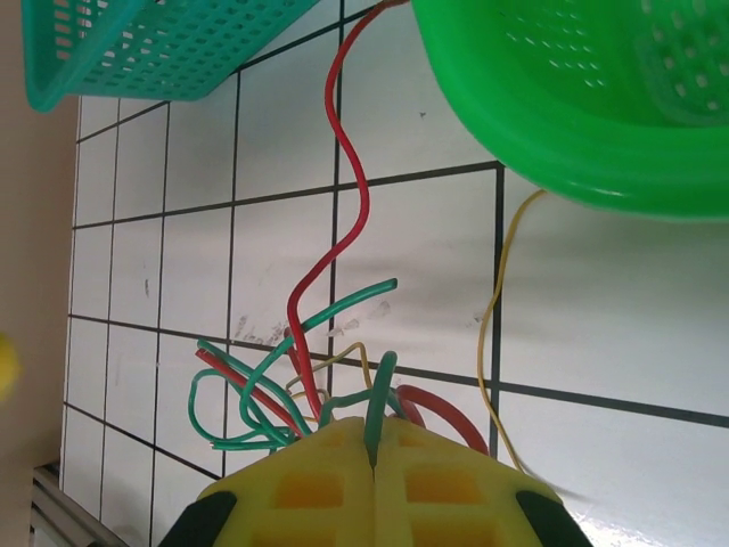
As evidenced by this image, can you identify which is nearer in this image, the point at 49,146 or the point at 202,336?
the point at 202,336

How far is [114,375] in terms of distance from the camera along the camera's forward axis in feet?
1.428

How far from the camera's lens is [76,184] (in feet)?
1.683

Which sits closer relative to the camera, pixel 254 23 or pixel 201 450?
pixel 254 23

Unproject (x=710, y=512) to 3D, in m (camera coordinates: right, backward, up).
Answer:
(0.119, -0.153, -0.080)

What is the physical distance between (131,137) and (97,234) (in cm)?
11.4

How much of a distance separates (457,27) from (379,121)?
0.455 ft

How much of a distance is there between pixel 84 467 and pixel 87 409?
6.1 cm

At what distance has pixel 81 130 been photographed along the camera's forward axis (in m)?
0.511

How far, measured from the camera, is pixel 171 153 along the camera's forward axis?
0.384 metres

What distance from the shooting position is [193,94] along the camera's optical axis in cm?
34.0

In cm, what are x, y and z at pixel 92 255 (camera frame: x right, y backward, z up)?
(-29.1, -47.8, 2.4)

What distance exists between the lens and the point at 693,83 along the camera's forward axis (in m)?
0.158

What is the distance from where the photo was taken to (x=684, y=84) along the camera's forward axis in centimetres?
16.0

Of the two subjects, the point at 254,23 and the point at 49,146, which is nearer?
the point at 254,23

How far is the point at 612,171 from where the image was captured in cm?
8.9

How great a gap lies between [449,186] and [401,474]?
0.172 m
